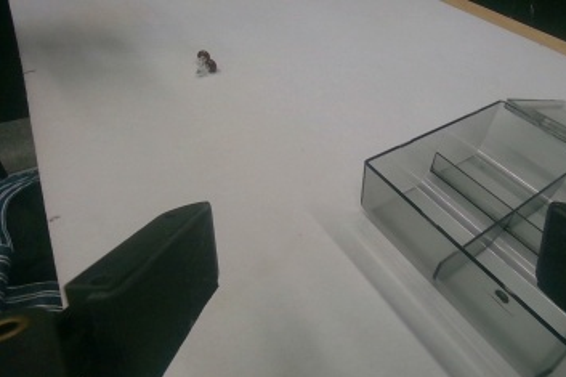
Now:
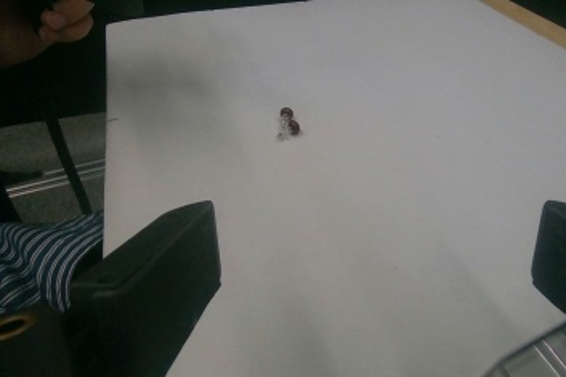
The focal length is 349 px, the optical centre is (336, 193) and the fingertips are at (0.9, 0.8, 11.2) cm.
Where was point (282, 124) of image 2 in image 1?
[199, 64]
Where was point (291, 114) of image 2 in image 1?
[207, 56]
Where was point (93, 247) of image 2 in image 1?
[21, 190]
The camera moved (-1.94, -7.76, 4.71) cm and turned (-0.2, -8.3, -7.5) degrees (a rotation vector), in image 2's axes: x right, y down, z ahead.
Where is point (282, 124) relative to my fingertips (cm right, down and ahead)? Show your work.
Match in image 1: (199, 64)
Lens distortion: small
With the camera's turn undone = (199, 64) rotated by (0.2, 8.3, 7.5) degrees = (271, 55)
Shift in y = 55 - 124 = -69 px
Pixels from centre = 55 - 193 = -138 px
Depth = (focal length × move down - pixels from centre × move ahead) / shift = (349 × (-7.76) - (-138) × 4.71) / (-69) = (-2708.24 - (-649.98)) / (-69) = -2058.26 / (-69) = 29.8 cm
Right of the camera = (x - centre x) × depth / focal length = (282 - 336) × 29.8 / 349 = -4.6 cm
Down from the camera = (y - centre y) × depth / focal length = (124 - 193) × 29.8 / 349 = -5.9 cm
Offset = (right, down, depth) - fingertips = (-4.6, -5.9, 29.8) - (0.9, 0.8, 11.2) = (-5.5, -6.7, 18.6) cm
Is that point where the fingertips would close? no
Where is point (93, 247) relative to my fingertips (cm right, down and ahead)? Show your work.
Match in image 1: (21, 190)
Lens distortion: small
With the camera's turn undone = (21, 190) rotated by (0.2, 8.3, 7.5) degrees = (105, 156)
Shift in y = 156 - 247 = -91 px
Pixels from centre = 156 - 193 = -37 px
Depth = (focal length × move down - pixels from centre × move ahead) / shift = (349 × (-7.76) - (-37) × 4.71) / (-91) = (-2708.24 - (-174.27)) / (-91) = -2533.97 / (-91) = 27.8 cm
Right of the camera ≈ -19.5 cm
Down from the camera ≈ 4.4 cm
Offset = (right, down, depth) - fingertips = (-19.5, 4.4, 27.8) - (0.9, 0.8, 11.2) = (-20.4, 3.6, 16.6) cm
Is that point where the fingertips would close? no
